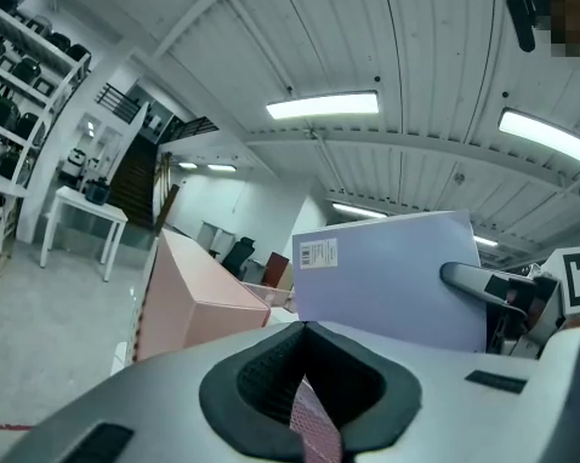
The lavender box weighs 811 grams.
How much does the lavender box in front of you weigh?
The lavender box weighs 811 grams.

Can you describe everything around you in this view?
I'm in a large indoor space with a ribbed metal ceiling, long bright lights and a pale floor. Close in front of me are a pink box and a lavender box with a white barcode label, and another gripper is at the right touching the lavender one. Farther back on the left there are shelves of dark items, a small white table and a staircase.

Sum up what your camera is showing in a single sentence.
A wide-angle view past my gripper shows a pink box and a lavender box in a bright, industrial-looking room, with another gripper at the right.

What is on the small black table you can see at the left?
The table is white; a dark container is on it.

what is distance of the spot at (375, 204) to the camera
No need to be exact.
368 cm or so.

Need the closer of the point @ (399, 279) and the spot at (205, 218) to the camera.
the point @ (399, 279)

